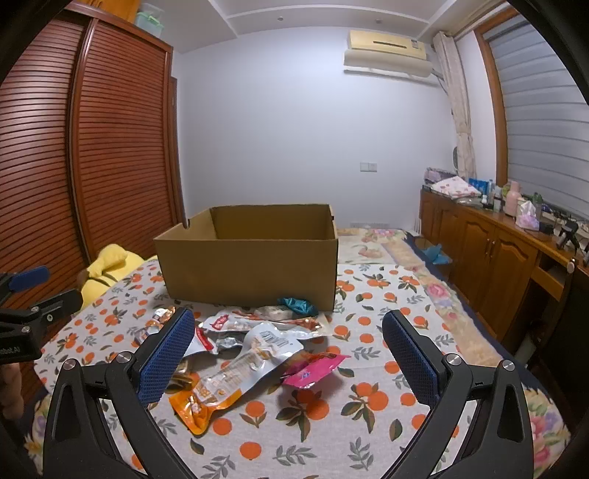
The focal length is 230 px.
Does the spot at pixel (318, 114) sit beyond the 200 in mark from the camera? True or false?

False.

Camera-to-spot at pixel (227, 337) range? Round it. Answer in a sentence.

The range from the camera to the spot at pixel (227, 337) is 11 in.

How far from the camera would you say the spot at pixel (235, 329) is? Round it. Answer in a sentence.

Looking through the camera, the spot at pixel (235, 329) is about 11 in away.

